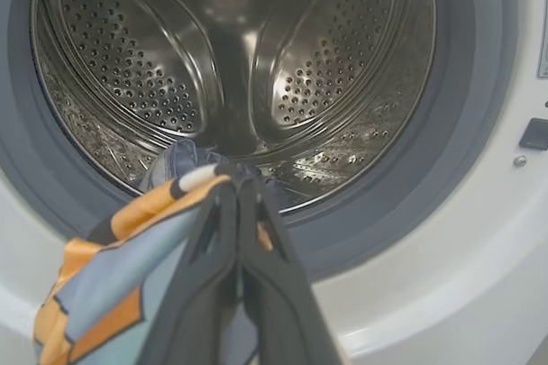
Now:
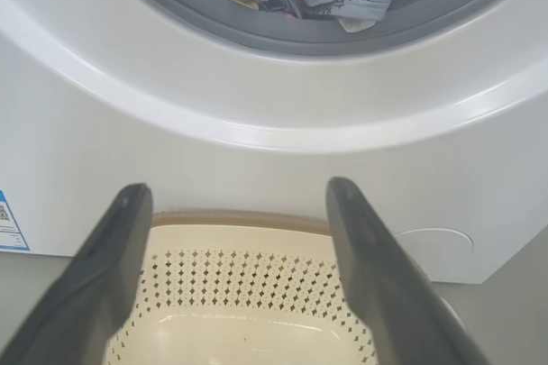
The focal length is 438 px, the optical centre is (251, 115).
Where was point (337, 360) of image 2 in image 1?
out of view
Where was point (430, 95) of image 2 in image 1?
[348, 322]
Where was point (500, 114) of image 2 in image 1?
[411, 340]
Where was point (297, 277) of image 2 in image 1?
out of view
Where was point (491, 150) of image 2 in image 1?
out of view
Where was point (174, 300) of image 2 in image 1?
out of view
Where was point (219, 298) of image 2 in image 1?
out of view
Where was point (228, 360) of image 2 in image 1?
out of view
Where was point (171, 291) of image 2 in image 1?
out of view
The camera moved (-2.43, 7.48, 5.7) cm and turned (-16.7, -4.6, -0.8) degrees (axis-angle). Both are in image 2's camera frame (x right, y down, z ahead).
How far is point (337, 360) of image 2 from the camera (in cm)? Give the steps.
Same point in image 1: out of view, so can't triangulate
Depth ≈ 43.1 cm
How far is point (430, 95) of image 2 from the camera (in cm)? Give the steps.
Same point in image 1: (348, 322)
Lens distortion: small
With the camera's turn undone = (348, 322) rotated by (16.7, 4.6, 0.8) degrees = (374, 185)
Shift in y = 185 - 95 = 90 px
Pixels from centre = 185 - 115 = 70 px
Depth = (focal length × move down - pixels from centre × move ahead) / shift = (438 × 7.48 - 70 × 5.7) / 90 = (3276.24 - 399) / 90 = 2877.24 / 90 = 32.0 cm
